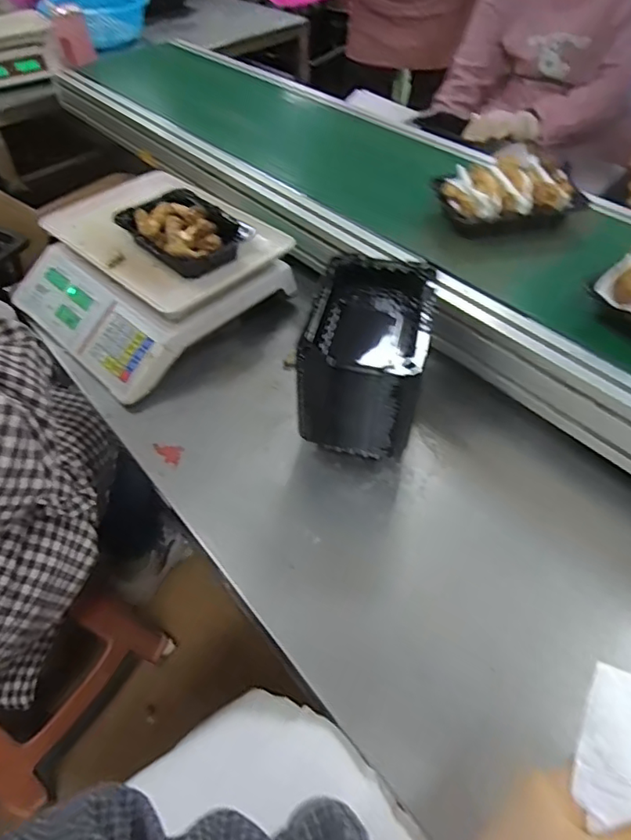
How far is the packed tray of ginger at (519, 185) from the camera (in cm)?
76.3
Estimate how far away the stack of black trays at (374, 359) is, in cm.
65.5
